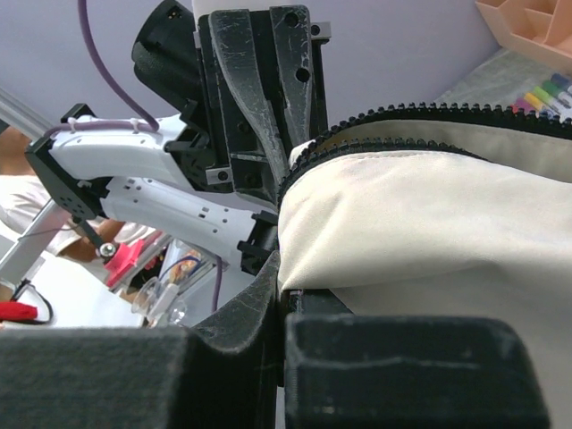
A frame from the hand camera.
Measured in 3D, the distance from pixel (31, 105) to pixel (456, 290) is 81.1 cm.
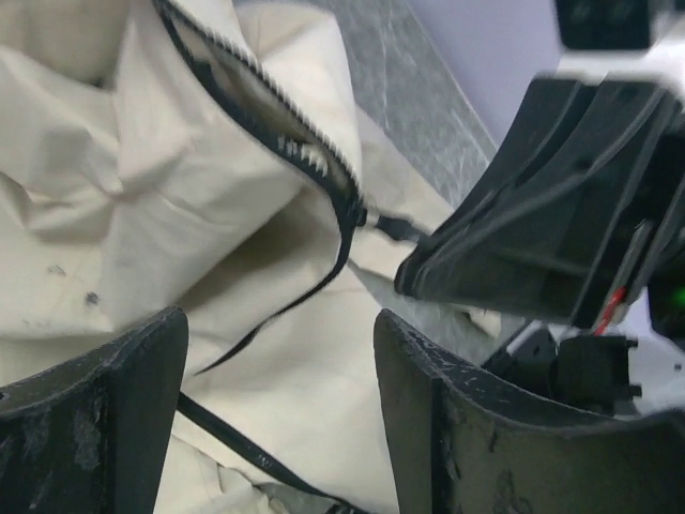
Measured in 3D, the distance from pixel (307, 419) to pixel (468, 333) is 27.9 cm.
